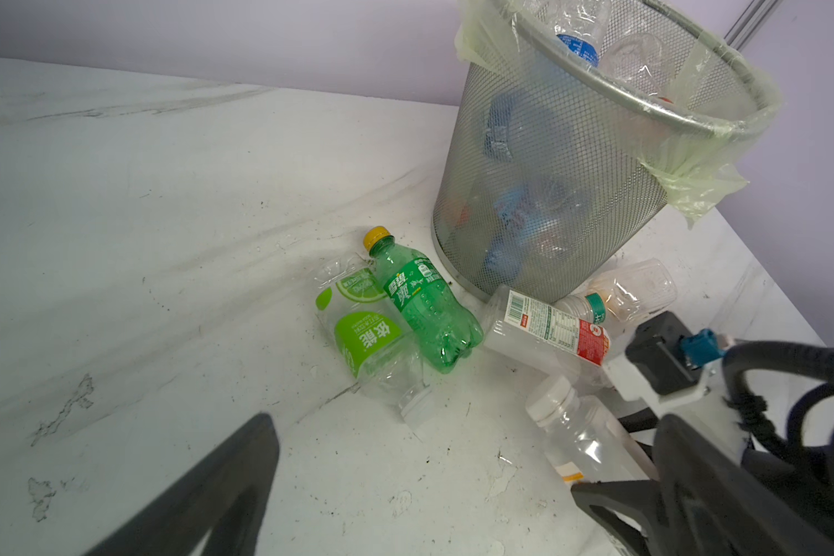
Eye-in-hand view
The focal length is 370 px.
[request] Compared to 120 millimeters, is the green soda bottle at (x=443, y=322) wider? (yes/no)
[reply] no
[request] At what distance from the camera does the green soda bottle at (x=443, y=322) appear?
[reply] 35.7 centimeters
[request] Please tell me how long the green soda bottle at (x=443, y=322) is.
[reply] 15.9 centimeters
